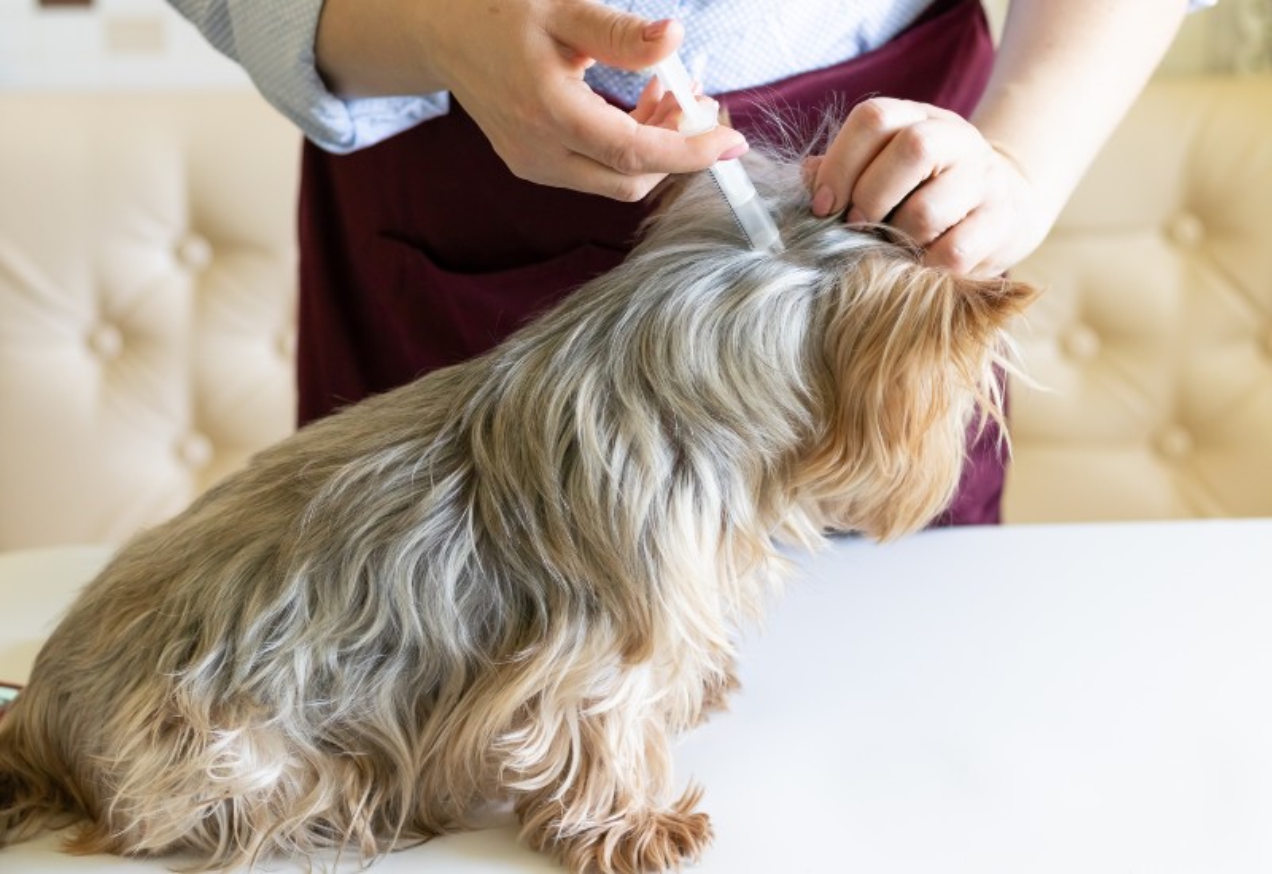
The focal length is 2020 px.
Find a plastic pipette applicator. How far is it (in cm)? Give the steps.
Location: (721, 169)
Edge pixels: (665, 58), (773, 251)
Size in pixels = sqrt((773 - 665)**2 + (251 - 58)**2) = 221 px
Real size ~ 8.0 cm
Distance = focal length * real size / size in pixels = 2020 * 8.0 / 221 = 73.1 cm
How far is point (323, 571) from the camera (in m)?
0.706
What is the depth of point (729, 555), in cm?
73.4
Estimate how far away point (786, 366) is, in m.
0.713
